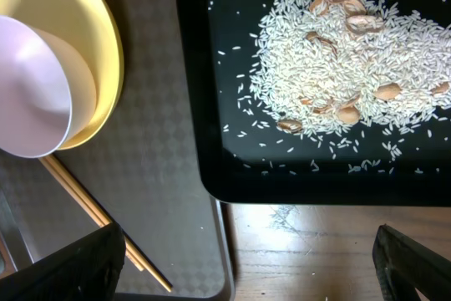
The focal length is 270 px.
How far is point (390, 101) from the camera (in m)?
0.214
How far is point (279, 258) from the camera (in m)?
0.287
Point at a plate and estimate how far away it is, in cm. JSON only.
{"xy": [78, 20], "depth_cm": 24.5}
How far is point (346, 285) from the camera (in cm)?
28.1
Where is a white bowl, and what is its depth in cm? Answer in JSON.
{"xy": [37, 79], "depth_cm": 27.0}
